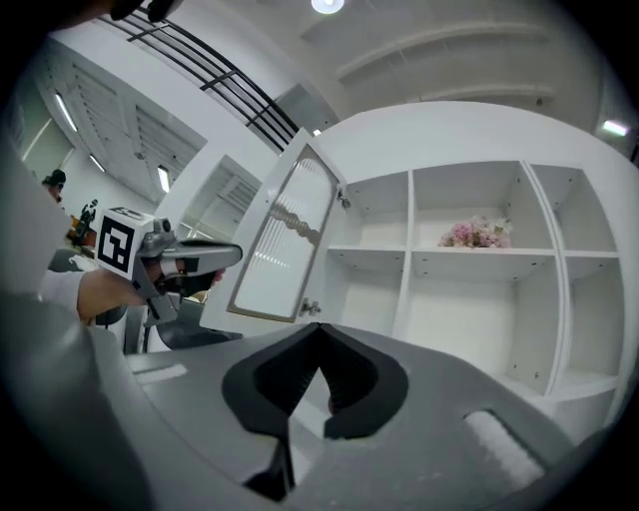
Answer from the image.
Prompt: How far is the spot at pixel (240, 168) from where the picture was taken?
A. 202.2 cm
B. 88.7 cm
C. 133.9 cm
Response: C

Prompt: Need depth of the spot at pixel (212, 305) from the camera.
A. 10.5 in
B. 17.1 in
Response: A

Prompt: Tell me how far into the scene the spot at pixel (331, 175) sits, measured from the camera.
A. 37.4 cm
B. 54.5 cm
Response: B

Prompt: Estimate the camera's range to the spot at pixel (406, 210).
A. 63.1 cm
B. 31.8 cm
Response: A

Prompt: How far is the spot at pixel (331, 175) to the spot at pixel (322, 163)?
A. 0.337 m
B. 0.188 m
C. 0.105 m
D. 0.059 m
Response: D

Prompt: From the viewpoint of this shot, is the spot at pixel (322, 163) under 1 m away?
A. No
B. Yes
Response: B

